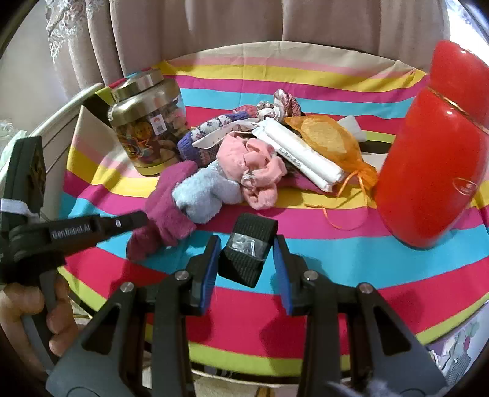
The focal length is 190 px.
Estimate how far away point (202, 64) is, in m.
0.442
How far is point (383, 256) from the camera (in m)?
0.162
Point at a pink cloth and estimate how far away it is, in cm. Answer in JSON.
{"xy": [252, 163], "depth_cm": 20.8}
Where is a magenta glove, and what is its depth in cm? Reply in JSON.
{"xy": [167, 226], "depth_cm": 18.2}
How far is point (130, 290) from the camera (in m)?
0.060
